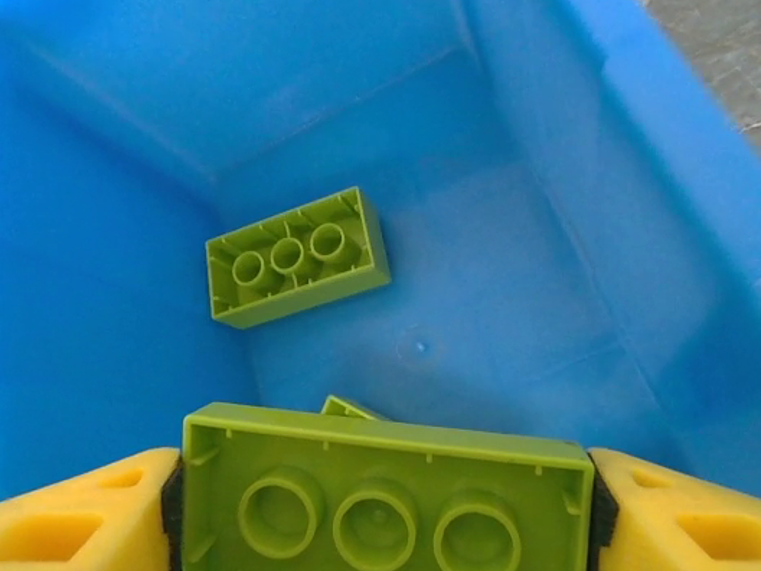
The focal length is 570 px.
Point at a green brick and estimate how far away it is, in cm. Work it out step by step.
Position in the image: (320, 516)
Opposite edges: (187, 506), (587, 539)
Span in the image = √((587 - 187)² + (539 - 506)²) = 401 px
Actual span ≈ 6.2 cm
Distance = focal length × actual span / span in the image = 570 × 6.2 / 401 = 8.8 cm
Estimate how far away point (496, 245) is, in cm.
20.0
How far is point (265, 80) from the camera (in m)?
0.213
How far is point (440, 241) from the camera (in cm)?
20.8
